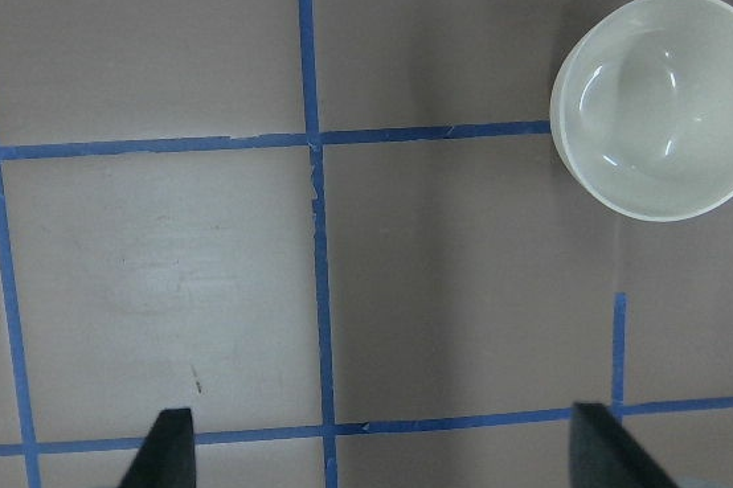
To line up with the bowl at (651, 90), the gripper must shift right.
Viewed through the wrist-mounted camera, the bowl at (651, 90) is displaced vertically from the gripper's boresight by 10 cm up.
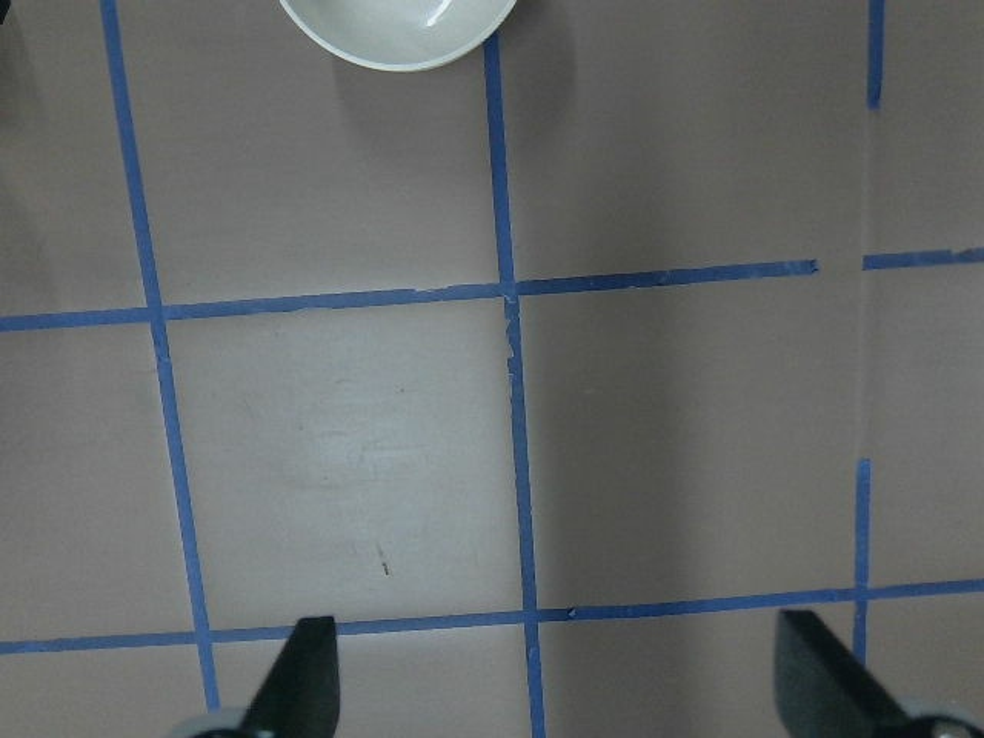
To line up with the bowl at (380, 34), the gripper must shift left.
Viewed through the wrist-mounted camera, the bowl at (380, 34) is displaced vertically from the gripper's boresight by 23 cm up.
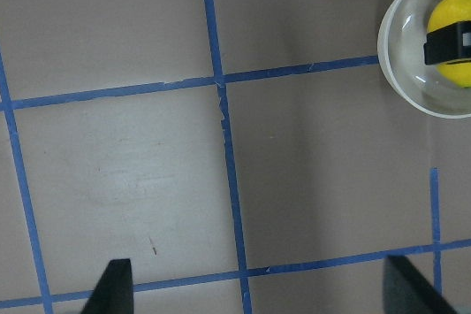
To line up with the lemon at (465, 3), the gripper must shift right.
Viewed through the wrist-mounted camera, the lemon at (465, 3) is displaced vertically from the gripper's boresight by 14 cm up.
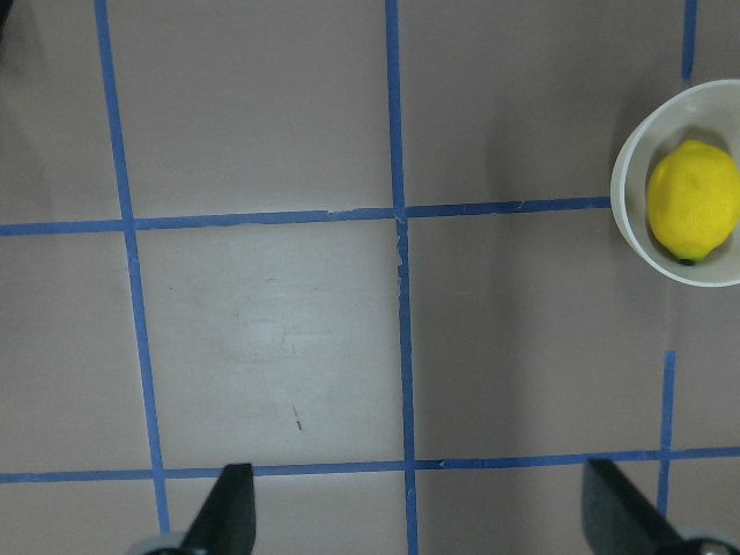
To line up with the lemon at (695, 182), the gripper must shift right.
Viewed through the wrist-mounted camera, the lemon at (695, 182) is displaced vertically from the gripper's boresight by 10 cm up.
